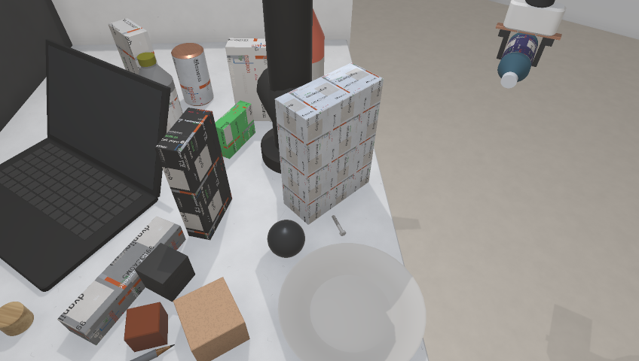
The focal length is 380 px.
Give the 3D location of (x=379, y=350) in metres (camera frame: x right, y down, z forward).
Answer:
(0.075, 0.214, 0.482)

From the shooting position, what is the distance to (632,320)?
4.406 ft

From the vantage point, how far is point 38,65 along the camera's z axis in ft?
3.024

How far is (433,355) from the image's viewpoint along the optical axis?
125.2 cm

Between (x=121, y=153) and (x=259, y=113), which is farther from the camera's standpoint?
(x=259, y=113)

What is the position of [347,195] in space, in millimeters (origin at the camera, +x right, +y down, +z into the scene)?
(49, 26, 670)

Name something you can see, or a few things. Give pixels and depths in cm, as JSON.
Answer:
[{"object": "can", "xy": [193, 74], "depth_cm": 80.6}, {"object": "box", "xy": [117, 283], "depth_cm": 51.1}]

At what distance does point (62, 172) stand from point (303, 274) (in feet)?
1.603

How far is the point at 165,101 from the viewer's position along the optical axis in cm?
59.3

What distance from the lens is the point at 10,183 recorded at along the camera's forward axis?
0.671 meters

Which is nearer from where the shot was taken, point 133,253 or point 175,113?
point 133,253

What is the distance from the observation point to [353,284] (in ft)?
1.803

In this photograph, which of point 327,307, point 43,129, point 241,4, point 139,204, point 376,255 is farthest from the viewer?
point 241,4

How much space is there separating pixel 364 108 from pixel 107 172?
47.9 cm

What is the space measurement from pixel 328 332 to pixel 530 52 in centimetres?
71.1

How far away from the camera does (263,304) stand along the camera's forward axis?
53.1 centimetres

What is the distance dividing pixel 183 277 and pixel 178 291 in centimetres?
2.0

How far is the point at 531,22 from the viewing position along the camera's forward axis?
0.747 metres
